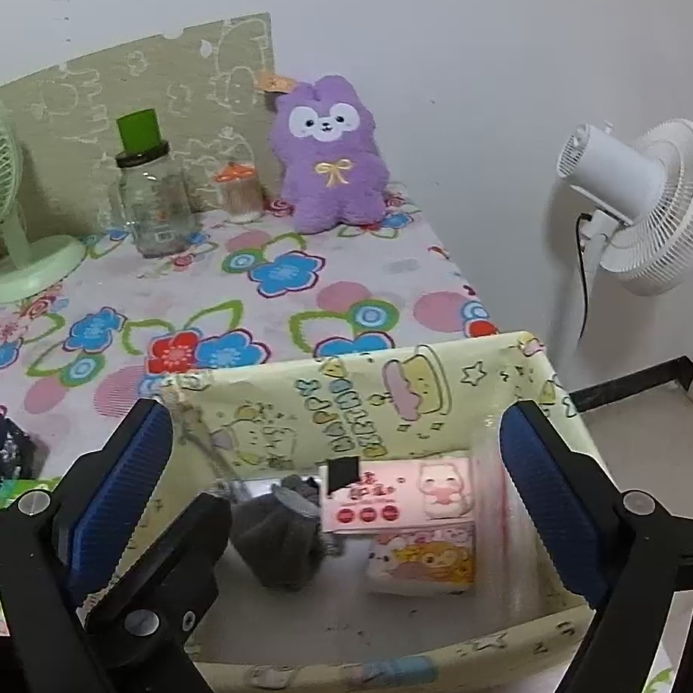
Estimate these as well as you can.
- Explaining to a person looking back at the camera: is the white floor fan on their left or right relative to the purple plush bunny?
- left
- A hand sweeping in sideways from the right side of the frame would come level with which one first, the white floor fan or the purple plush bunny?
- the white floor fan
